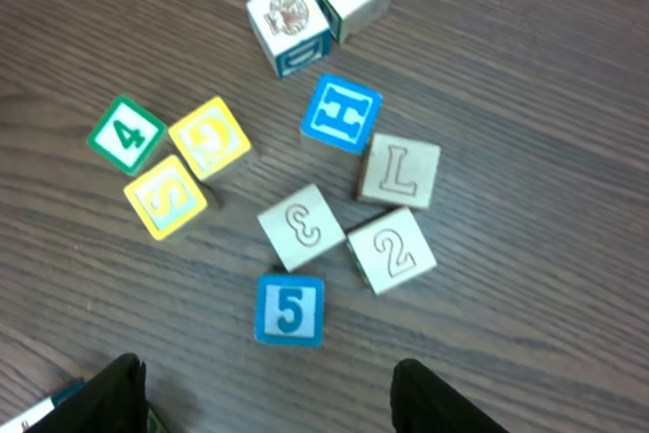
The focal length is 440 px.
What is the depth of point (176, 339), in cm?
22.9
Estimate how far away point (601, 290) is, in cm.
21.3
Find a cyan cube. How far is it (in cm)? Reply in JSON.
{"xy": [342, 113], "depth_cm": 19.8}
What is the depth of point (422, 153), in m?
0.194
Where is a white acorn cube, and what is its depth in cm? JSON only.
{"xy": [285, 12], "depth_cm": 20.4}
